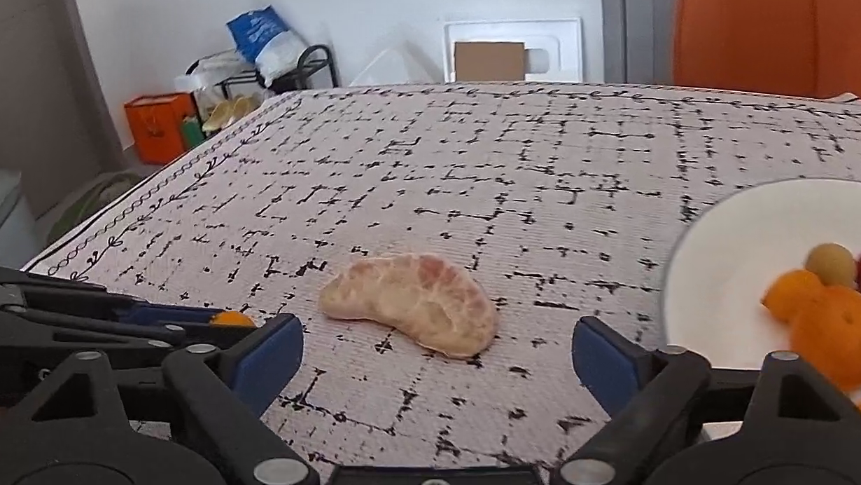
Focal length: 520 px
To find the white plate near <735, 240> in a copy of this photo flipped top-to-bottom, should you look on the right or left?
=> right
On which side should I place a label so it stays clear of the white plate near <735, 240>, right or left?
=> left
